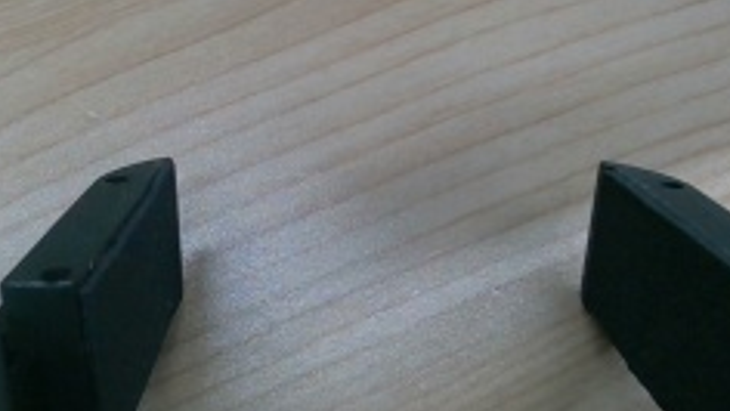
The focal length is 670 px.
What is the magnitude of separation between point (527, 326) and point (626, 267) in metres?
0.026

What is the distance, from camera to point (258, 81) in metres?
0.126

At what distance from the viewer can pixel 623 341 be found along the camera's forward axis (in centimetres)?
9.4

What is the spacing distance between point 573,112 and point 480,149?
0.79 inches

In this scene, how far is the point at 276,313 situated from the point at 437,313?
0.026 metres

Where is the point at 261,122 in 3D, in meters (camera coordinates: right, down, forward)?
(-0.019, -0.015, 0.122)

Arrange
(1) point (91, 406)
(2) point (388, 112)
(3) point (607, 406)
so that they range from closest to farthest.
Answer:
(1) point (91, 406) → (3) point (607, 406) → (2) point (388, 112)

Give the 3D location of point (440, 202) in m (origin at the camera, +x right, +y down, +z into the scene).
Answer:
(0.013, -0.001, 0.117)

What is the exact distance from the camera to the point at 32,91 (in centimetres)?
12.2

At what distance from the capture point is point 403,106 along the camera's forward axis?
0.412 ft

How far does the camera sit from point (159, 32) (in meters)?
0.130

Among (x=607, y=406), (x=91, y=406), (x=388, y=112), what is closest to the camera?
(x=91, y=406)

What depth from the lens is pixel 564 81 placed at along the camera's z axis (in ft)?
0.427

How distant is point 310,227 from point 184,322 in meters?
0.026

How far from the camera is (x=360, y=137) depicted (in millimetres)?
122

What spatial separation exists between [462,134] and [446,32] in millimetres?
24

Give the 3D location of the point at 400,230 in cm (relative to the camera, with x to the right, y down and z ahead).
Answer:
(0.6, 0.4, 11.5)

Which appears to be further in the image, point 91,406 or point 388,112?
point 388,112

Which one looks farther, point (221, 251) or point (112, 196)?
point (221, 251)

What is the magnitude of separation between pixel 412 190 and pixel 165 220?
4.7 centimetres

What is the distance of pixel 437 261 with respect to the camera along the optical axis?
4.44 inches

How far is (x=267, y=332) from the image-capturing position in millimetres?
106
